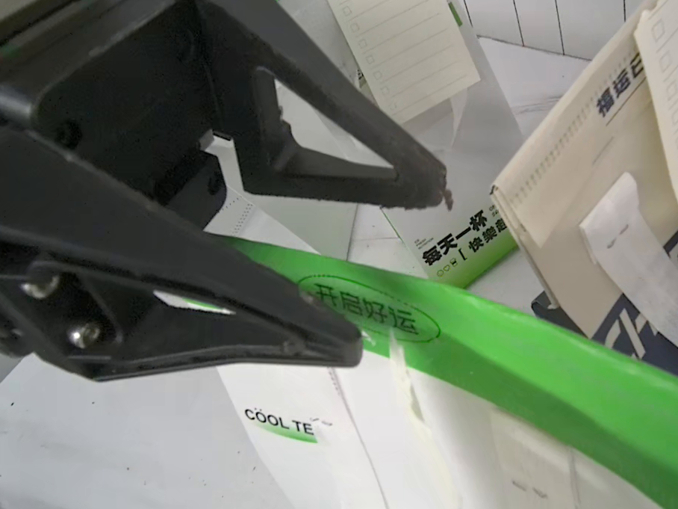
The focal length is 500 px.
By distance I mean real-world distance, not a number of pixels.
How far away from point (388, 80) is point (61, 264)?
249mm

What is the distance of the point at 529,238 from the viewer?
149mm

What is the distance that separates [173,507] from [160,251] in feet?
1.37

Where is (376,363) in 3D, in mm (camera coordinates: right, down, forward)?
(13, 33, 161)

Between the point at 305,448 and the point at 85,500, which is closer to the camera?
the point at 305,448

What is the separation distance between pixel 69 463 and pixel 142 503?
11.9 centimetres

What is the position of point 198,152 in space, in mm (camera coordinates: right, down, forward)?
(-43, -31, 180)

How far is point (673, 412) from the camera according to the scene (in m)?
0.08

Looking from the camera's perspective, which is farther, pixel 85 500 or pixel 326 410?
pixel 85 500

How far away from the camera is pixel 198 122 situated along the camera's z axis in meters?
0.17

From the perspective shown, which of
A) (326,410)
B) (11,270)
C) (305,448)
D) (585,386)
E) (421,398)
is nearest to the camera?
(585,386)

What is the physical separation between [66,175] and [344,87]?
0.225ft

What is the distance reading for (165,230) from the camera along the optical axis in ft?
0.38

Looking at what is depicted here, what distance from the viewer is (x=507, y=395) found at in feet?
0.40

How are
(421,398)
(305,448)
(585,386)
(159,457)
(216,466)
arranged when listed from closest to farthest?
(585,386) < (421,398) < (305,448) < (216,466) < (159,457)

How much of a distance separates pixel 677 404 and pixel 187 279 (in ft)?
0.33

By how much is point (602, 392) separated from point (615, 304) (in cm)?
11.1

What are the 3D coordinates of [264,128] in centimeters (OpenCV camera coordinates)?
(-2.2, -3.7, 17.1)

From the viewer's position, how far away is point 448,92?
0.33 meters

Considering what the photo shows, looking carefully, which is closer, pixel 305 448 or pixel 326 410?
pixel 326 410

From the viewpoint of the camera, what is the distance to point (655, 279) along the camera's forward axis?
0.19 m

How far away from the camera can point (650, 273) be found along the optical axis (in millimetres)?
185

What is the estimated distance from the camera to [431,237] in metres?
0.38
